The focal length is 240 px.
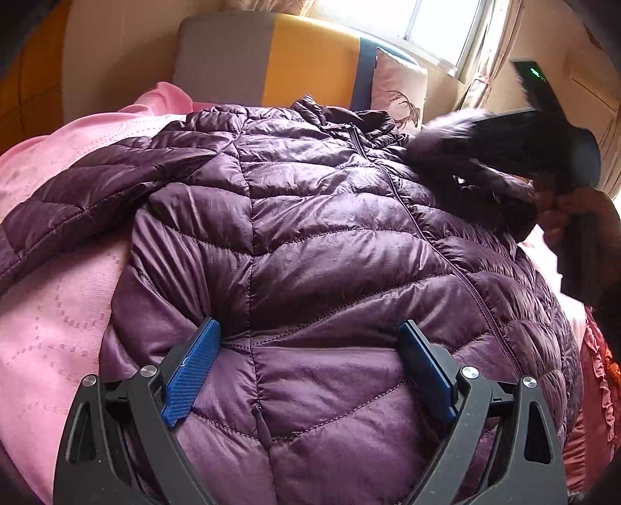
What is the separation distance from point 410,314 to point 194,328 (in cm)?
10.6

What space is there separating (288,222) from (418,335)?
92 millimetres

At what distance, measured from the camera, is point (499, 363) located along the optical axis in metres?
0.086

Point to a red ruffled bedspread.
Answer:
(594,389)

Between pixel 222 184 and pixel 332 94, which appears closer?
pixel 222 184

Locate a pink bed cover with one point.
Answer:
(51,311)

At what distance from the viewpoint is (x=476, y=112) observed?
16.5 centimetres

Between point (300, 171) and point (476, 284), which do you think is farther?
point (300, 171)

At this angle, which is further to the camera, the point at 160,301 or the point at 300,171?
the point at 300,171

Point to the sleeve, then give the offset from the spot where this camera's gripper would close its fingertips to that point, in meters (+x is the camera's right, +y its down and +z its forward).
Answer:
(458, 155), offset (0.163, -0.149, 0.083)

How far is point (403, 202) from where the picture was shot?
20.1 cm

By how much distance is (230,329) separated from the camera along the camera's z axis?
11.1cm

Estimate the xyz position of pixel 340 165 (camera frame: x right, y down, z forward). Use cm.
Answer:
(2.9, -9.3, 22.8)

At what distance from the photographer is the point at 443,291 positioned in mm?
116

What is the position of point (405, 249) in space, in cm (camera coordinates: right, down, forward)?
(5.5, -0.5, 13.4)

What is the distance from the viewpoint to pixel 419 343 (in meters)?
0.088

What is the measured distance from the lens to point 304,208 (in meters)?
0.149

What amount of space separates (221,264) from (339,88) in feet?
3.438

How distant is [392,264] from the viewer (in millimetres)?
124

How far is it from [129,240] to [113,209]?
0.025 metres

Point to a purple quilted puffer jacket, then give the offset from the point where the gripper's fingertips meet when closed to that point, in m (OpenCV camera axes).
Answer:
(330, 249), offset (0.010, -0.040, -0.005)
